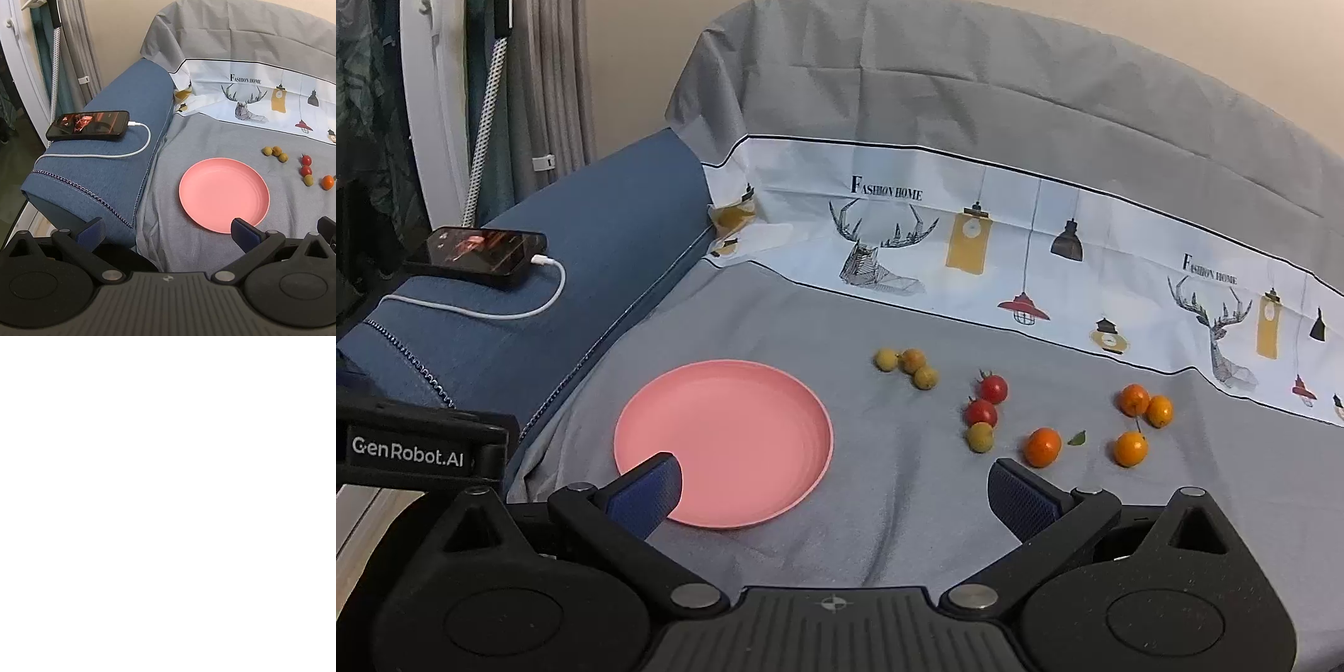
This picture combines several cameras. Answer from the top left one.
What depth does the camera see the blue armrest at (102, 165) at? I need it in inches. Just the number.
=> 11.7
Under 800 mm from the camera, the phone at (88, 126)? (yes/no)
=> yes
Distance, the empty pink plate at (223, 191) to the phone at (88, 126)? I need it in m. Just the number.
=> 0.314
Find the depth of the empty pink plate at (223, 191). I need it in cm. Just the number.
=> 41.5
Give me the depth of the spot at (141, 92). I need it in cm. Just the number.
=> 47.6
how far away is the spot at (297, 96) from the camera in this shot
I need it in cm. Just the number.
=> 61.6
